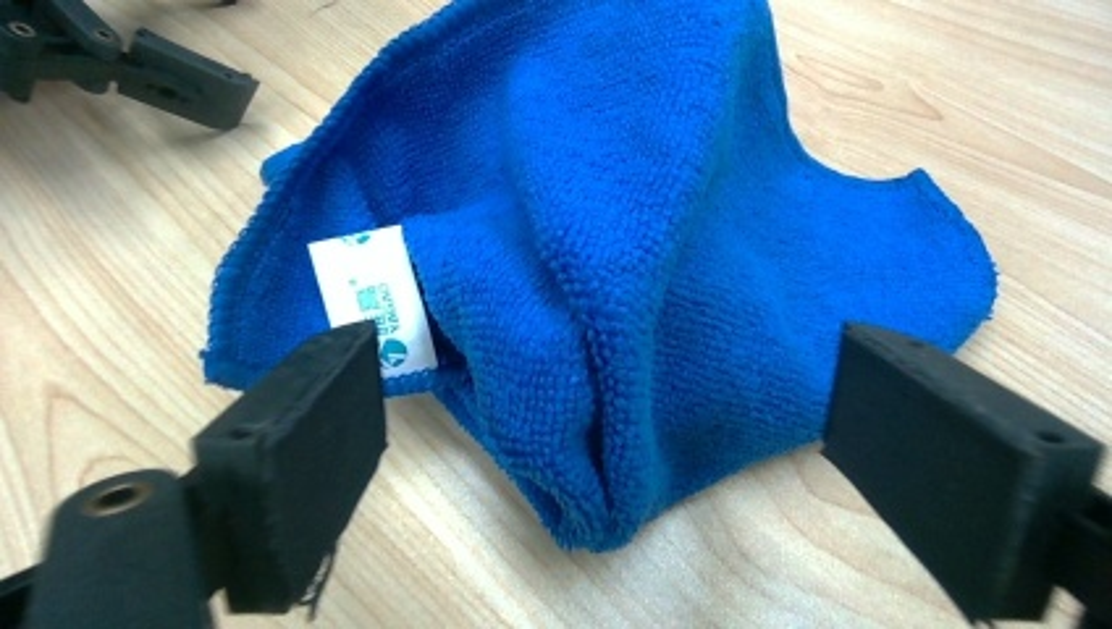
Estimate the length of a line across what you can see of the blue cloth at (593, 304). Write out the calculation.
Physical span ≈ 14.1 cm
Edge pixels: (370, 66), (746, 466)
Span in the image = √((746 - 370)² + (466 - 66)²) = 549 px
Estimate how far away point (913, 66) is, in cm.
23.4
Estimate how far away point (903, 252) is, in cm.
17.0
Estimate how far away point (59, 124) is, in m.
0.229
